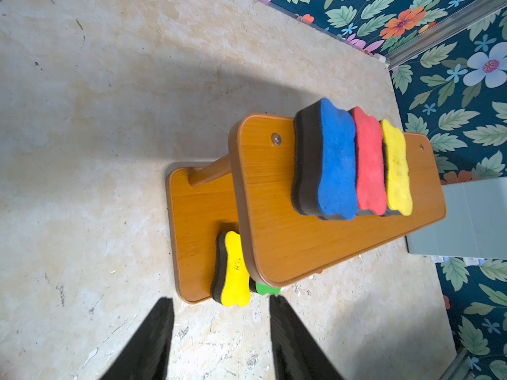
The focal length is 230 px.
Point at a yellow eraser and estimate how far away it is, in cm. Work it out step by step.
Pixel: (398, 185)
Endpoints: (392, 125), (401, 213)
Apparent size = sqrt((401 - 392)^2 + (213 - 125)^2) = 88 px
Physical size ≈ 6.8 cm
Distance from the camera = focal length * physical size / apparent size = 230 * 6.8 / 88 = 17.8 cm
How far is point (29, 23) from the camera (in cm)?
21.5
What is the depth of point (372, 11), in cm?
50.0
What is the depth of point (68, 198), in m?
0.205
